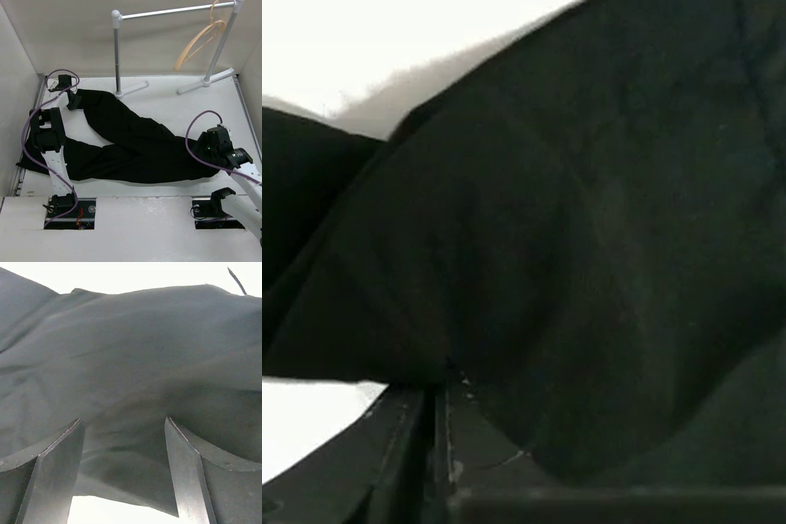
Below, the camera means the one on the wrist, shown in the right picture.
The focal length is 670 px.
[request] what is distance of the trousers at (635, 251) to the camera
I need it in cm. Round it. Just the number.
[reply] 18
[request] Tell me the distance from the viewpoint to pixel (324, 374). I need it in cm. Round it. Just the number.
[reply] 14
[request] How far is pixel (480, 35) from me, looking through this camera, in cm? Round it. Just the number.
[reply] 15
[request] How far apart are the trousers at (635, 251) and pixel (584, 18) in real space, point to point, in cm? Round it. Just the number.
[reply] 6
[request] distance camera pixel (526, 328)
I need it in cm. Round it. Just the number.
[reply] 17
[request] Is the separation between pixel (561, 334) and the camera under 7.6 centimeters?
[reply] No.
